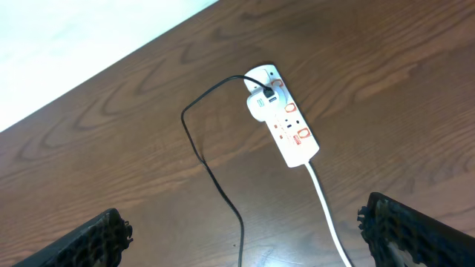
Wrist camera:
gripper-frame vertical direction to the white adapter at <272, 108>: down
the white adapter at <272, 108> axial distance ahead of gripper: 0.336 m
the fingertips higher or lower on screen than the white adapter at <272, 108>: lower
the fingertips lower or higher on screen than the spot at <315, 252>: higher
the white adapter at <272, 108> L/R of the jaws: right
